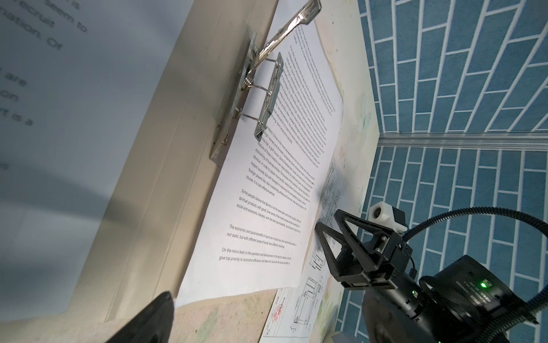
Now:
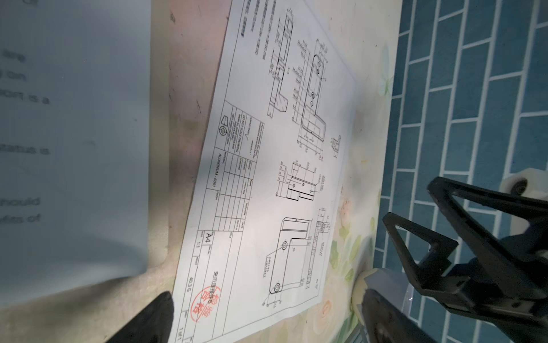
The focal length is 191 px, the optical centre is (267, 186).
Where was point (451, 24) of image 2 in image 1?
[395, 182]
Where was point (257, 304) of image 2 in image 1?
[289, 326]
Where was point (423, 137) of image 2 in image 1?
hidden
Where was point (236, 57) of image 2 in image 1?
[315, 199]
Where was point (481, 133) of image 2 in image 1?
hidden
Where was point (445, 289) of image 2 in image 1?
moved
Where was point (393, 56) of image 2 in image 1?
[365, 190]
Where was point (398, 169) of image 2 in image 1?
hidden
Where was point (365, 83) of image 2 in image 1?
[351, 205]
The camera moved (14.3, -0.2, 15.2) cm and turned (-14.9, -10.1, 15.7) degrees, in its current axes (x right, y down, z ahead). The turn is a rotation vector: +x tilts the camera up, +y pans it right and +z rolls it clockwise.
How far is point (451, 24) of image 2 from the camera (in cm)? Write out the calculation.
Match in image 1: (395, 182)
Lens distortion: small, but non-square pixels can throw off triangulation
Depth ≈ 37.9 cm
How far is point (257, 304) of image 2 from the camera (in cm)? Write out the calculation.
Match in image 1: (289, 326)
Lens distortion: small, but non-square pixels can throw off triangulation
Depth ≈ 17.7 cm
